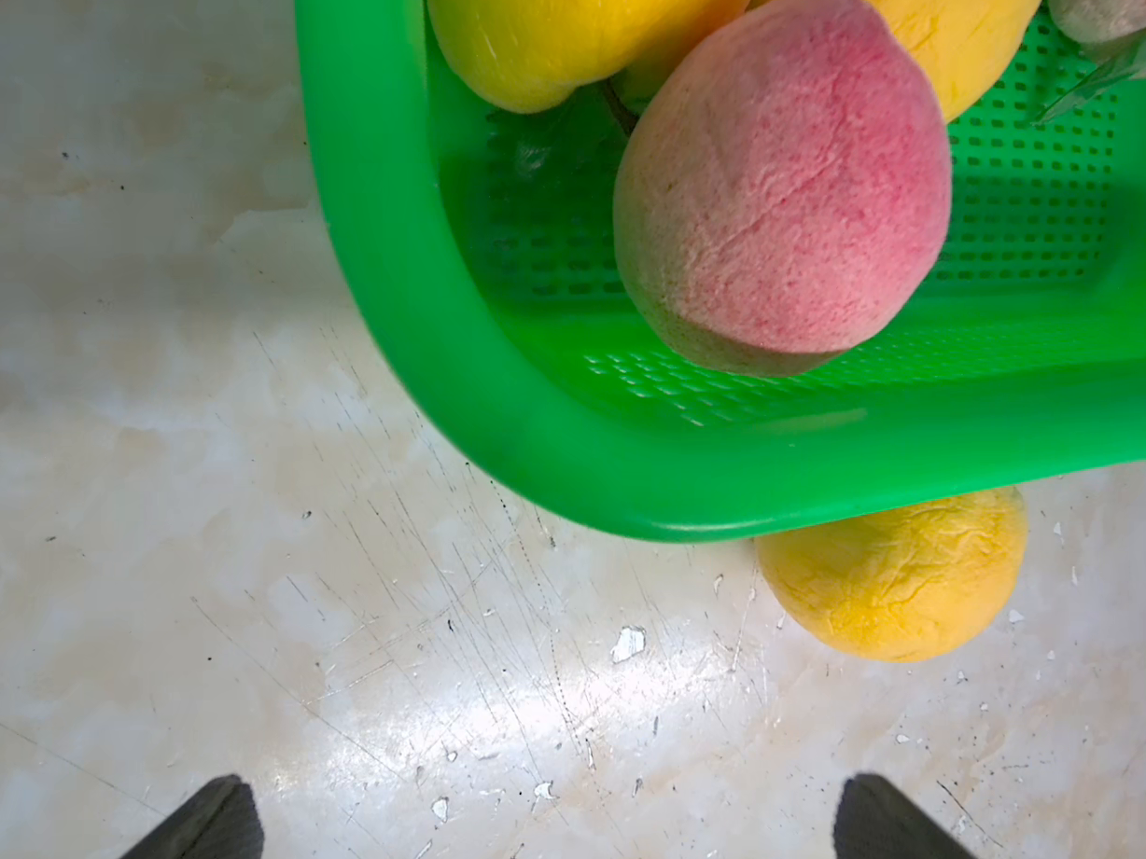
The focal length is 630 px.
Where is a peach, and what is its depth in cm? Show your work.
Position in the image: (784, 190)
Edges: (684, 60), (882, 326)
Size in pixels = √((882 − 684)² + (326 − 60)²) = 332 px
Physical size ≈ 6.5 cm
Distance from the camera = focal length × physical size / size in pixels = 630 × 6.5 / 332 = 12.3 cm
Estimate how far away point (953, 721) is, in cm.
28.1
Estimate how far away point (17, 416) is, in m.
0.153
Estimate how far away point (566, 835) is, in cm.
22.2
